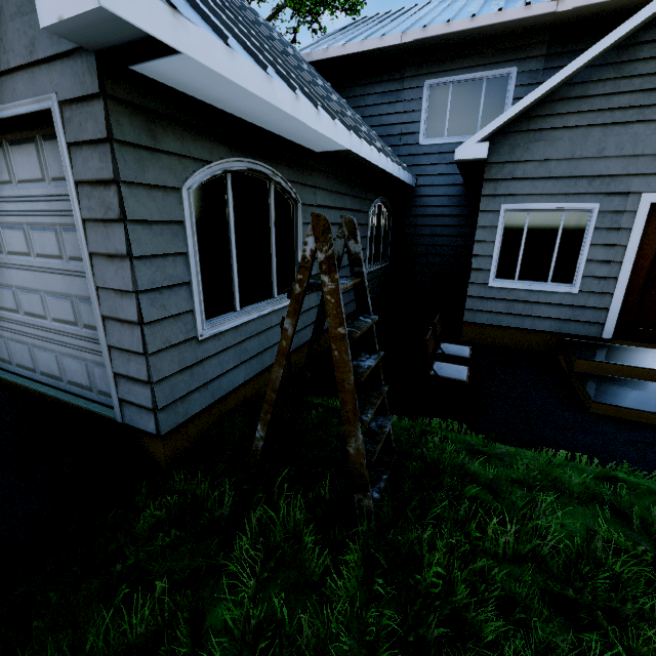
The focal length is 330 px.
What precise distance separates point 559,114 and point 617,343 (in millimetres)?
3755

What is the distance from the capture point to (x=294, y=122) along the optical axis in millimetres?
3289

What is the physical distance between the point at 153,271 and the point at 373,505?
243 cm

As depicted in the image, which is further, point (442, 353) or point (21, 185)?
point (442, 353)

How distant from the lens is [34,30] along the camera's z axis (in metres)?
2.13

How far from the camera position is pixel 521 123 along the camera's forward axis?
5164 millimetres

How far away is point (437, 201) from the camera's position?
28.3 ft

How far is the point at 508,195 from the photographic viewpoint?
547 cm

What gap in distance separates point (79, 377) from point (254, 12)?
7.31 meters

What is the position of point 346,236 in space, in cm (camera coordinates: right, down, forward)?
(15, -71, 252)

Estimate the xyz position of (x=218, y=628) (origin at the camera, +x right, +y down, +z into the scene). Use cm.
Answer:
(-64, 176, 192)

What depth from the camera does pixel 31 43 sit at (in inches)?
85.4

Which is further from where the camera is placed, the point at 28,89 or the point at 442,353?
the point at 442,353

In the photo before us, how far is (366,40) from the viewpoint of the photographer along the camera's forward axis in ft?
25.5

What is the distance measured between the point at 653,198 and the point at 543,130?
6.03 feet

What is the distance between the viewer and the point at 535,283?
567cm

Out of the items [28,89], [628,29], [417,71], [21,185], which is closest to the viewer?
[28,89]

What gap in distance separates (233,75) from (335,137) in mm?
1888

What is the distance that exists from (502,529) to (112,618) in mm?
2583

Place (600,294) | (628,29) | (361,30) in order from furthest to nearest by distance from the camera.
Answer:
(361,30), (600,294), (628,29)

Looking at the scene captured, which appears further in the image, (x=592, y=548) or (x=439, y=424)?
(x=439, y=424)

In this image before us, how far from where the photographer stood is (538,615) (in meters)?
1.87

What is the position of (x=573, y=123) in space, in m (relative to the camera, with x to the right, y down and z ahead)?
(3.67, -3.06, 4.91)
